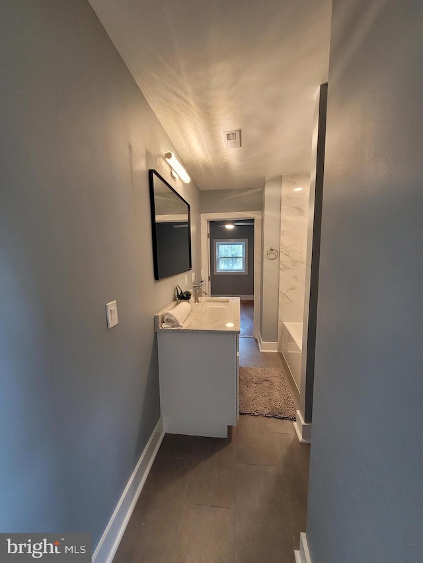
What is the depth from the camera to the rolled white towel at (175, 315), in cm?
154.8
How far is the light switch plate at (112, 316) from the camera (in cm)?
97.2
